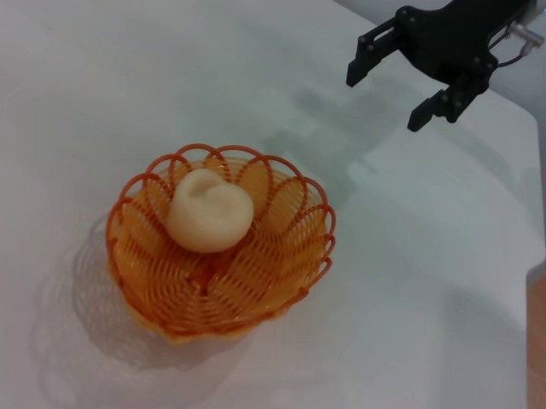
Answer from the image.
[request] For my depth test, please say which of point column 455, row 46 and point column 165, row 327 is the farther object.
[reply] Point column 455, row 46, I'd say.
[request] Find the depth of point column 47, row 152.
[reply] Around 370 millimeters.
[request] Is point column 253, row 24 nearer than 300 millimeters to the camera or not?
[reply] No.
[request] Point column 404, row 384 is how far from the camera?
[reply] Point column 404, row 384 sits about 345 millimeters away.
[request] From the camera, how far is point column 367, row 25?
[reply] Depth: 815 millimeters.
